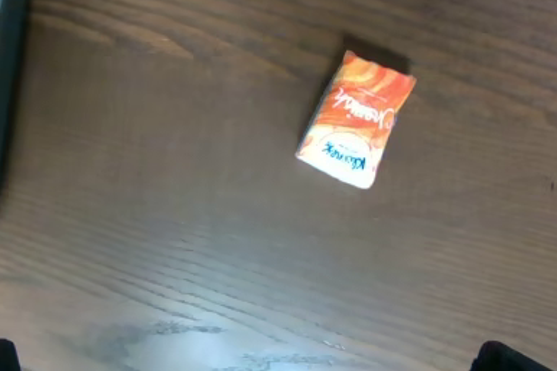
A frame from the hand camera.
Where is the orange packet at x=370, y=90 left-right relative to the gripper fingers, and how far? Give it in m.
Right 0.077m.
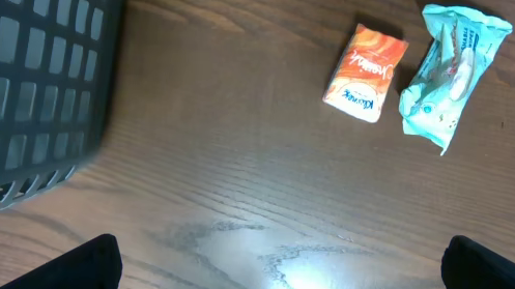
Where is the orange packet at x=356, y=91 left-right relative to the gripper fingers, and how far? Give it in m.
Right 0.066m.
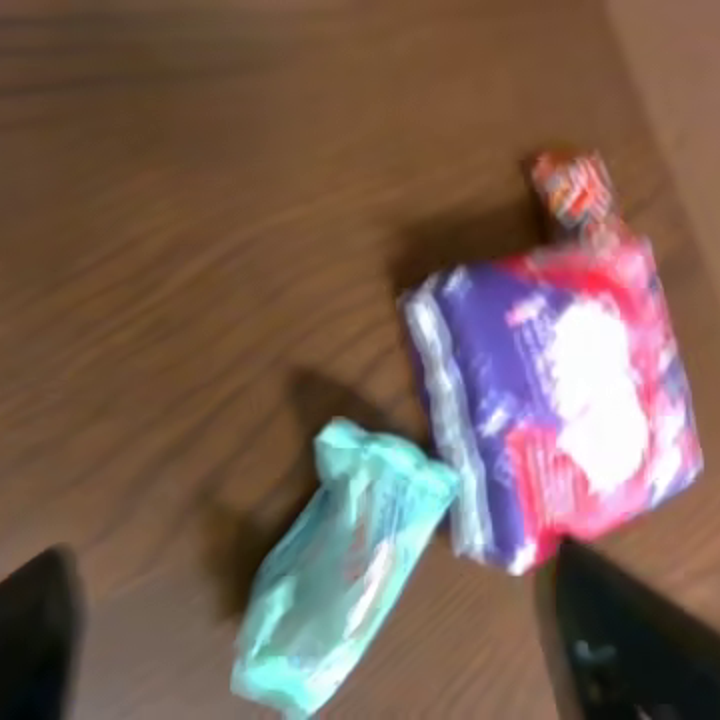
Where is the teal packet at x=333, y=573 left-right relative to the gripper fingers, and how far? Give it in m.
Right 0.015m.
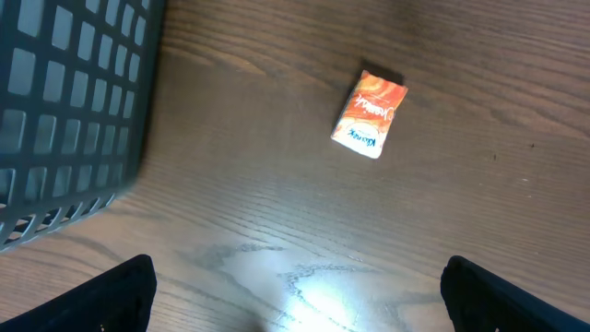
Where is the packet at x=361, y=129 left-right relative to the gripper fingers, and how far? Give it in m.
Right 0.062m.
